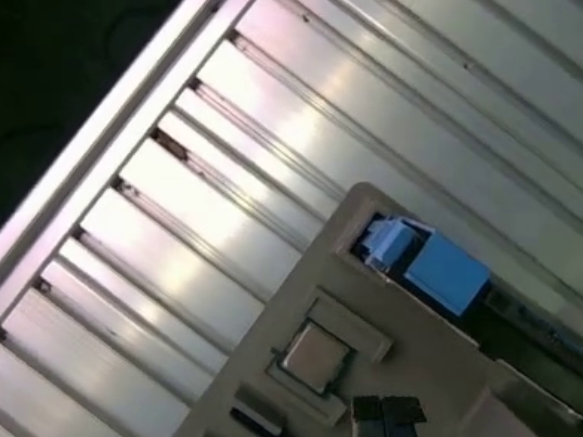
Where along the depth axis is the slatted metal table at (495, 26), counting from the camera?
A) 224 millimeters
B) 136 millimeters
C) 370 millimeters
C)
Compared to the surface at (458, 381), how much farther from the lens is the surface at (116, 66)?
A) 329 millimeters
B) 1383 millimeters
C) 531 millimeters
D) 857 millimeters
D)
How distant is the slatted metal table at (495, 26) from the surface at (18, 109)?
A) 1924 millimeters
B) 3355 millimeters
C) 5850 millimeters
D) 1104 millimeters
D)
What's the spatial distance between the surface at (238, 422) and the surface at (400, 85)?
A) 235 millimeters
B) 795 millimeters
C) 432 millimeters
A)
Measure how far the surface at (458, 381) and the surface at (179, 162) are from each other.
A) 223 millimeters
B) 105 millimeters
A)
